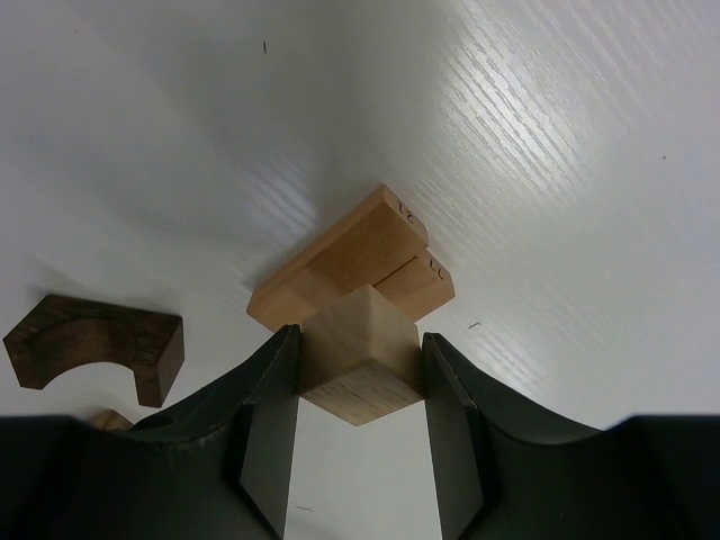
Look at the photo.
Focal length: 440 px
### How far off is point x=344, y=253 from whoever took this picture? Answer in inches.
approx. 6.4 inches

### Let me know the depth of point x=657, y=71. Answer in inches.
approx. 5.3 inches

### Check which of point x=361, y=376 and point x=249, y=142 is farther from the camera.
point x=249, y=142

### Compute the depth of point x=334, y=286 in camera coordinates. Answer in inches.
approx. 6.7 inches

### Checking: how far is point x=622, y=275 from my camera right now? Answer in inches.
approx. 7.1 inches

